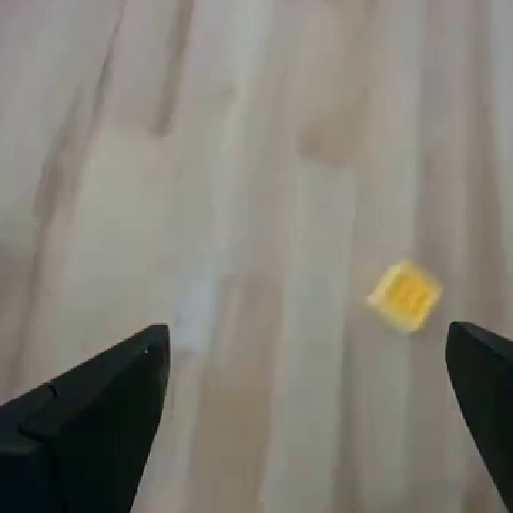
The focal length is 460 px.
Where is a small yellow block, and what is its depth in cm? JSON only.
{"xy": [405, 294], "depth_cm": 29.4}
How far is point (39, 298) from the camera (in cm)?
25.4
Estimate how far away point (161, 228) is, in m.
0.28
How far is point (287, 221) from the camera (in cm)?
30.4
